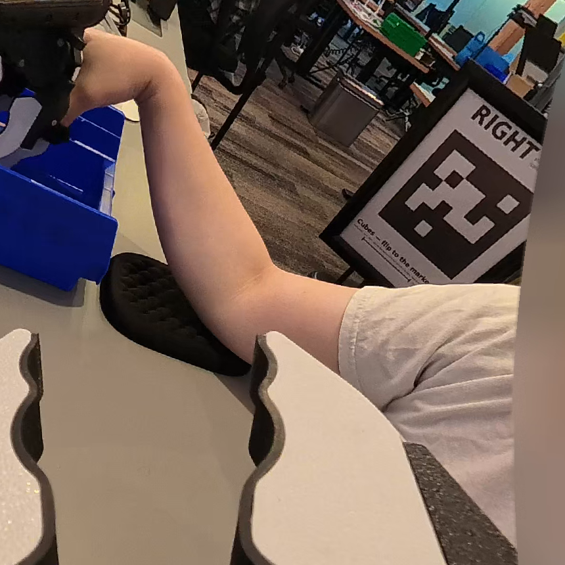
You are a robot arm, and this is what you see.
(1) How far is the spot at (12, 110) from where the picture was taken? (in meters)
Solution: 0.452 m, roughly.
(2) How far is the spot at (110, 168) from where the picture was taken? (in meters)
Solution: 0.583 m, roughly.
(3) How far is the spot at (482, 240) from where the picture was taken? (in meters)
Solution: 0.867 m, roughly.
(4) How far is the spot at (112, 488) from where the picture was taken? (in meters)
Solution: 0.361 m, roughly.
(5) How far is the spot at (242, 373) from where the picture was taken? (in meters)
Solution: 0.563 m, roughly.
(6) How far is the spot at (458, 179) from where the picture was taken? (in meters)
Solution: 0.862 m, roughly.
